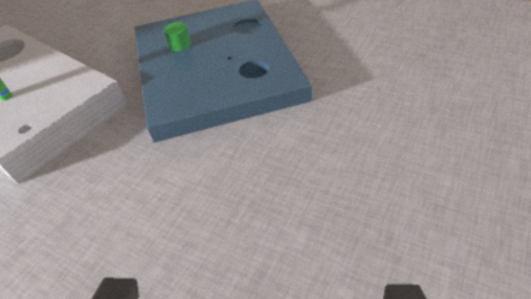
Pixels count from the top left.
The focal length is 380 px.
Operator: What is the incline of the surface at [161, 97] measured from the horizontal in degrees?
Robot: ~0°
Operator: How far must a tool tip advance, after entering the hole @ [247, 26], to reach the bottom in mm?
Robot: ~4 mm
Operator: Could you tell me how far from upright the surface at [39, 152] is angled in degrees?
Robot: ~0°
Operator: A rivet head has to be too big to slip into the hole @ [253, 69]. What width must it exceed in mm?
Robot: ~23 mm
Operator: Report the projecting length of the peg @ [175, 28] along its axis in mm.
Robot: ~15 mm
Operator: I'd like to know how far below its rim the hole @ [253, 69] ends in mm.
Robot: ~11 mm
